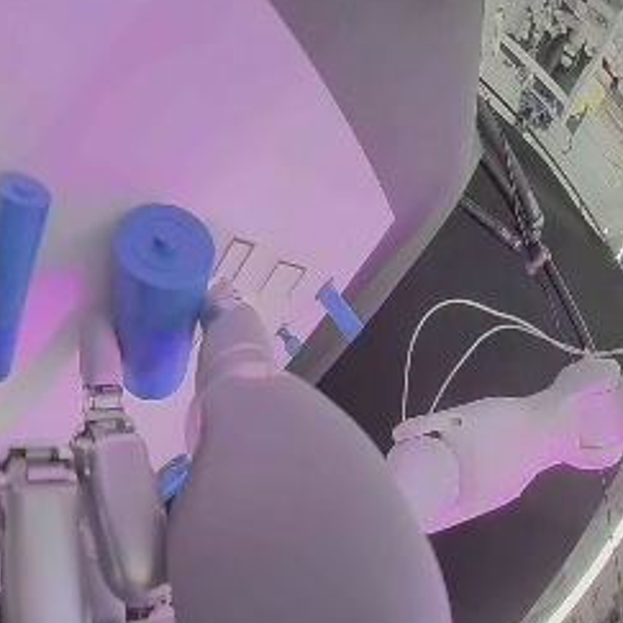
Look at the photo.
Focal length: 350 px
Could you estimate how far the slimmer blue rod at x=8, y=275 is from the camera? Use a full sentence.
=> Looking through the camera, the slimmer blue rod at x=8, y=275 is about 5.9 cm away.
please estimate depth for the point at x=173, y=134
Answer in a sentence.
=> The distance between the camera and the point at x=173, y=134 comes out to 9.9 cm.
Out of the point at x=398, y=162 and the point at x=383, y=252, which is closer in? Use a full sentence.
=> In the comparison between the point at x=398, y=162 and the point at x=383, y=252, the closer to the camera is the point at x=398, y=162.
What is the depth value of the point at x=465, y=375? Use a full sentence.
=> Relative to the camera, the point at x=465, y=375 sits at a depth of 77.5 cm.
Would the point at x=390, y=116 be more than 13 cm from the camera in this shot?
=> yes
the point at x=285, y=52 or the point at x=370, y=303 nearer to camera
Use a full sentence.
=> Looking at the point at x=285, y=52 and the point at x=370, y=303, what sits nearer the lens is the point at x=285, y=52.
